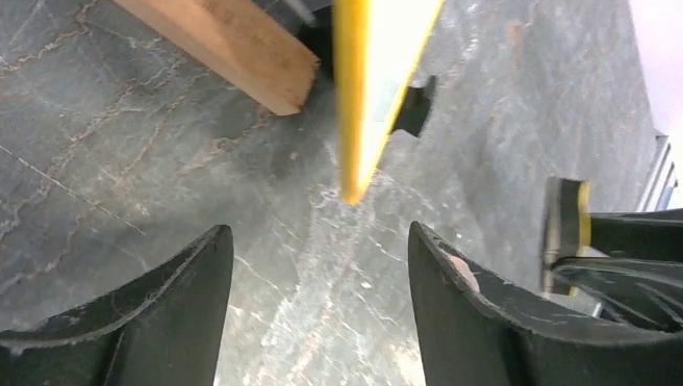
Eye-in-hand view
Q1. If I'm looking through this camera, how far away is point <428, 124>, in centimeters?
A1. 24.9 cm, roughly.

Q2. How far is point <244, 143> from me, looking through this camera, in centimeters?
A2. Approximately 17.2 cm.

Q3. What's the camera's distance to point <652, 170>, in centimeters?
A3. Around 54.5 cm.

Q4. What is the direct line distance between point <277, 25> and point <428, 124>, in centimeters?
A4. Approximately 11.4 cm.

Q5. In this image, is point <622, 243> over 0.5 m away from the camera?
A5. No.

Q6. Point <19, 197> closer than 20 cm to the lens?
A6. Yes.

